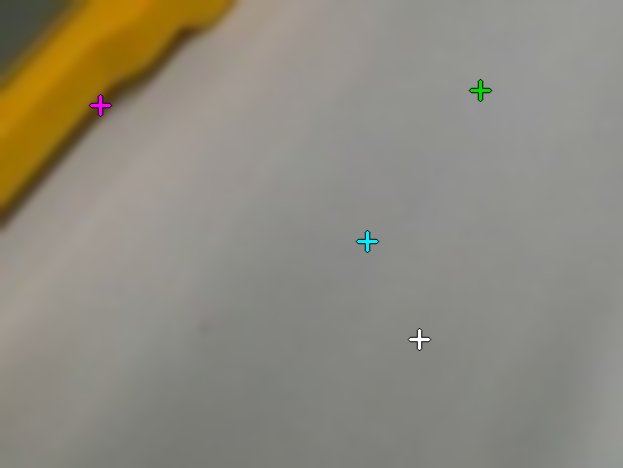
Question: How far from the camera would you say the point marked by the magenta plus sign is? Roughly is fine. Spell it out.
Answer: two hundred forty-two millimetres

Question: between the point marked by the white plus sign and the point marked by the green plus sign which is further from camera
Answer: the point marked by the green plus sign

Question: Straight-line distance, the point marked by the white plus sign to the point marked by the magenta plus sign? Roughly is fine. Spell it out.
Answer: ninety-nine millimetres

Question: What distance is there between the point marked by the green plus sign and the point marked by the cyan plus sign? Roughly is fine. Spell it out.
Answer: forty-six millimetres

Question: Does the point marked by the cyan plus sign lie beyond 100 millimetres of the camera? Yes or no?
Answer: yes

